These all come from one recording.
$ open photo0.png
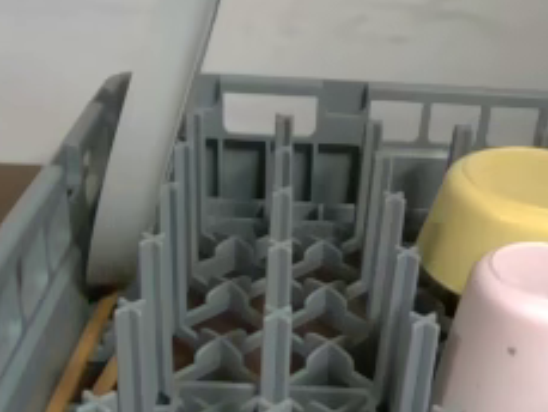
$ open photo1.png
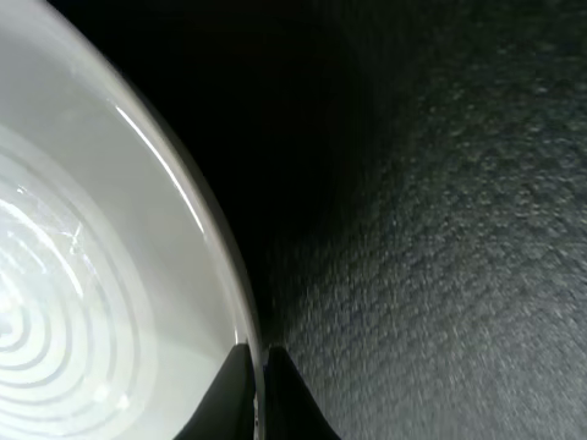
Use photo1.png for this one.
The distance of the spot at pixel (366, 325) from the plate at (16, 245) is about 10cm.
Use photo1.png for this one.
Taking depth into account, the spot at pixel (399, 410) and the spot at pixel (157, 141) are 9cm apart.
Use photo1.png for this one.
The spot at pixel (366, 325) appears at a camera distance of 9cm.
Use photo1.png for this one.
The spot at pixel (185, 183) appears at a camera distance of 9cm.
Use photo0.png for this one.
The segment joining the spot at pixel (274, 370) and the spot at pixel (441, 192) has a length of 13cm.
